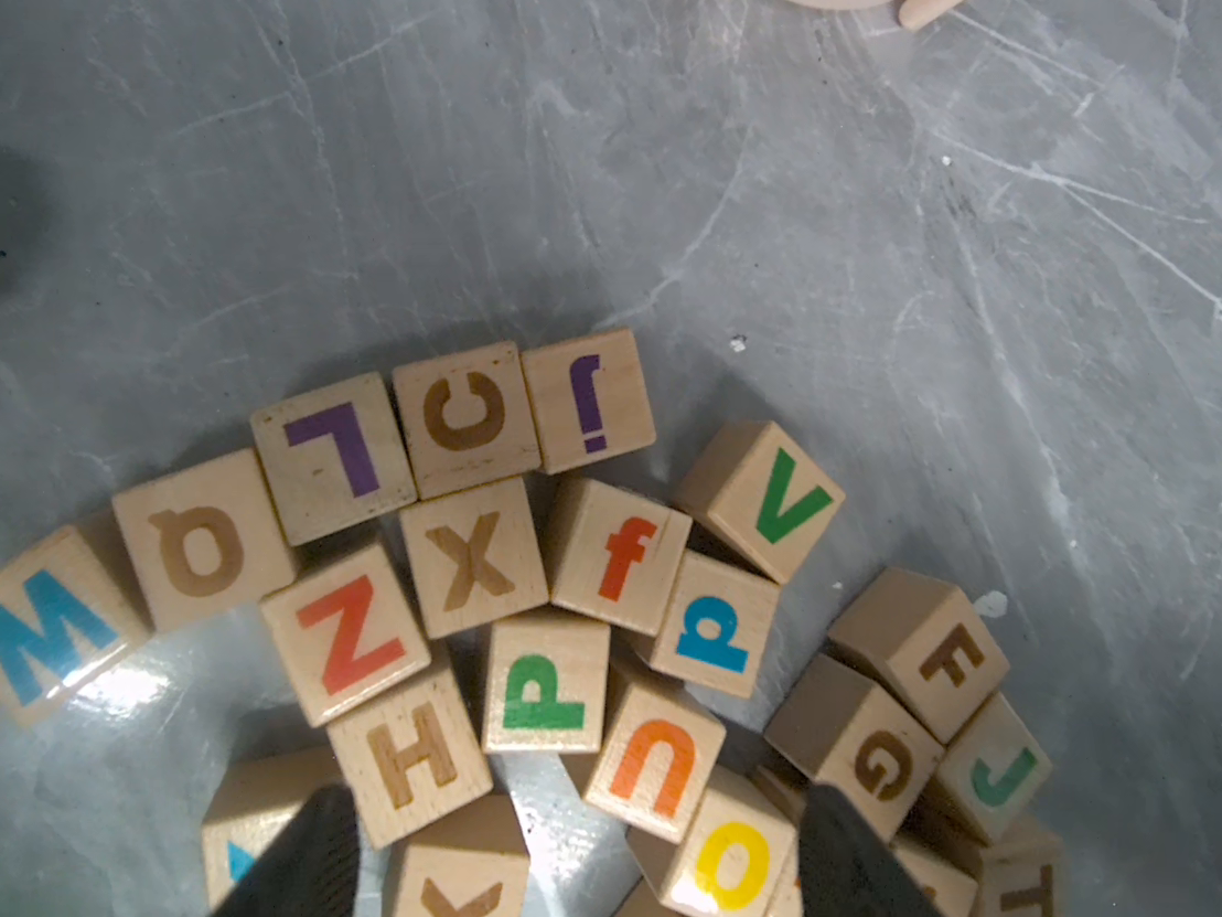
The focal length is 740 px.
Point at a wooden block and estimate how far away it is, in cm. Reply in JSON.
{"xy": [327, 434], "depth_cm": 16.3}
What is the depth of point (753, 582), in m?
0.189
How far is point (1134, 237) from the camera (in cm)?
25.9
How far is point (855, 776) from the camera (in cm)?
19.6
